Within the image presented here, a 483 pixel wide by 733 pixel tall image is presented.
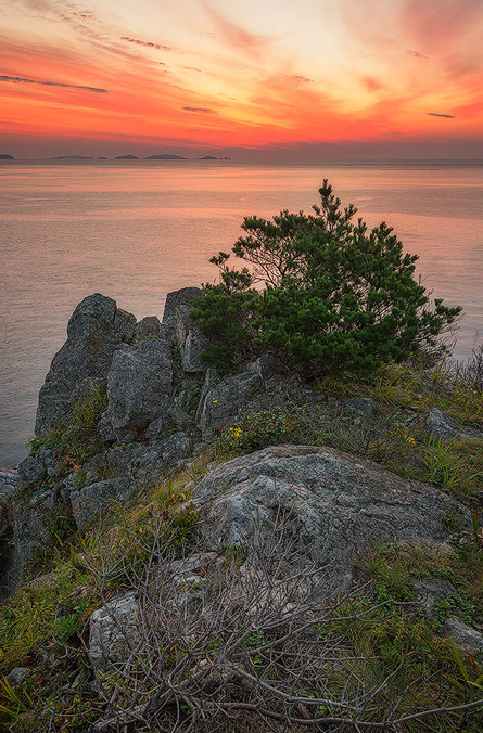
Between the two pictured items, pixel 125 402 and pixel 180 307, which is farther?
pixel 180 307

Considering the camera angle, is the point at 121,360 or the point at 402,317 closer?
the point at 402,317

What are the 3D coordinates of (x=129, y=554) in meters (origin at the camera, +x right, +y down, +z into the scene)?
(-1.28, 2.16, 4.76)

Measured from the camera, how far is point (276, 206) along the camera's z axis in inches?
3263

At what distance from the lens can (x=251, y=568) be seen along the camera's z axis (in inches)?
161

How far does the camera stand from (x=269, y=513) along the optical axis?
492 centimetres

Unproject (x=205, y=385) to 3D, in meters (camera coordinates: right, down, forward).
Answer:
(-0.92, 0.51, 11.06)

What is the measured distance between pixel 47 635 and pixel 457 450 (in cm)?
656

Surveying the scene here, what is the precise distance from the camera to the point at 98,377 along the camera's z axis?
519 inches

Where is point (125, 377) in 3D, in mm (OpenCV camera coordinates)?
(-3058, 327, 11377)

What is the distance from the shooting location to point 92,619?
392cm

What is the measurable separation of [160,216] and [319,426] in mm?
78622

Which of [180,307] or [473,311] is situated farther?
[473,311]

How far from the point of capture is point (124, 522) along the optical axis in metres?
6.45

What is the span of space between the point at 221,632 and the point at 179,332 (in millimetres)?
10670

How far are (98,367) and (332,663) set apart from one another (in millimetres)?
11688

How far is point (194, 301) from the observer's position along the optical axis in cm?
1161

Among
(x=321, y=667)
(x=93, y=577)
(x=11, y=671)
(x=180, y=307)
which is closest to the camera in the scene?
(x=321, y=667)

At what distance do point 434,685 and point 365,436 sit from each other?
13.7 ft

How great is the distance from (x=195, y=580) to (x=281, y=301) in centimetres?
668

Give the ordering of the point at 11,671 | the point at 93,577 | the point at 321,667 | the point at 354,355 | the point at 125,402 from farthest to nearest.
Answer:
the point at 125,402, the point at 354,355, the point at 93,577, the point at 11,671, the point at 321,667

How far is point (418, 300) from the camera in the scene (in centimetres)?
950

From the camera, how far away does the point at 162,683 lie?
2.44 meters
